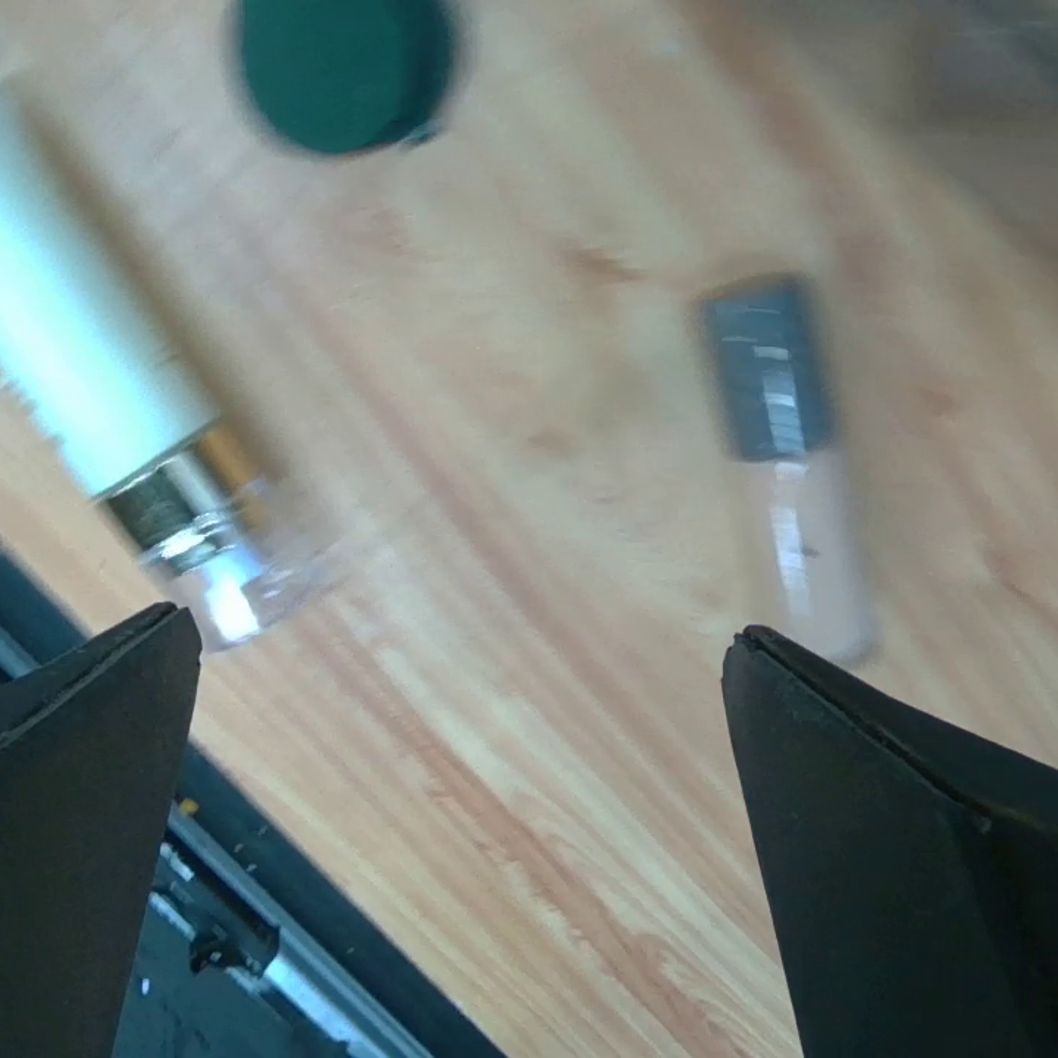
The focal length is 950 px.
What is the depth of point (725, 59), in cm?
25.4
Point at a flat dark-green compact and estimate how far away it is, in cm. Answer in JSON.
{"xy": [346, 68], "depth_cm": 24.6}
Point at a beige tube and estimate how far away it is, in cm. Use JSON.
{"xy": [804, 475], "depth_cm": 26.1}
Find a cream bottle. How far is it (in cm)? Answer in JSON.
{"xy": [31, 287], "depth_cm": 24.7}
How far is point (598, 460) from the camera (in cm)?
29.1
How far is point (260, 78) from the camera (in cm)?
25.1
